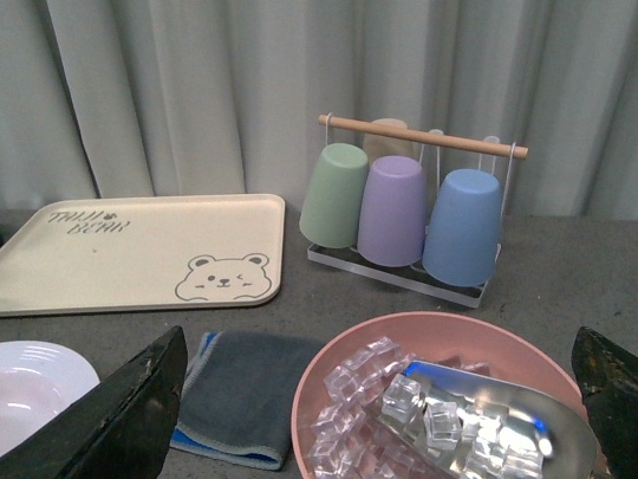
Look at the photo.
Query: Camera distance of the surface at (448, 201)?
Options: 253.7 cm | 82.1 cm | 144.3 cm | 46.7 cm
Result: 46.7 cm
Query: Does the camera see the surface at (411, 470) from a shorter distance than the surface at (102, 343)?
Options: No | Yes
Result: Yes
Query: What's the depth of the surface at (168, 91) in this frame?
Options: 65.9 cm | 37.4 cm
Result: 65.9 cm
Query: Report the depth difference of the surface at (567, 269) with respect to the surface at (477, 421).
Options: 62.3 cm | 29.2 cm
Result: 29.2 cm
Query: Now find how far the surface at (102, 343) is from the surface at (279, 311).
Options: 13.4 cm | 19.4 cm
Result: 19.4 cm
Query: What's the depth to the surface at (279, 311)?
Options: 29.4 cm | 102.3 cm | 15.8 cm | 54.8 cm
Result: 54.8 cm
